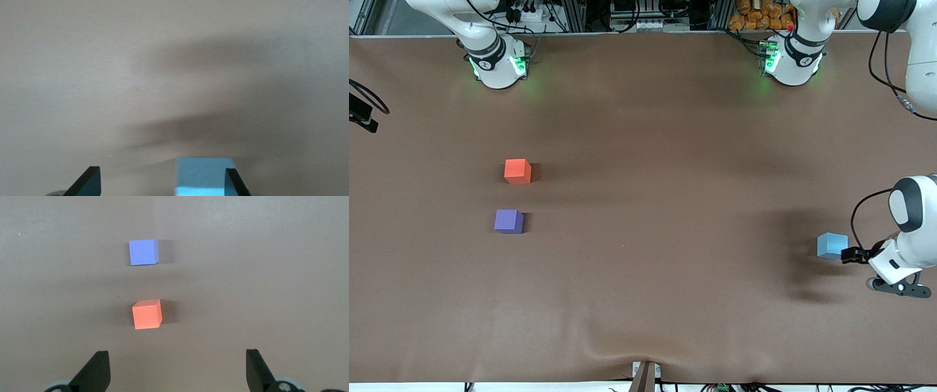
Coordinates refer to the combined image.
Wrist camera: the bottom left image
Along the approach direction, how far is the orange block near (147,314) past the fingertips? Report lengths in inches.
Approx. 16.7 inches.
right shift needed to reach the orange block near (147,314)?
nope
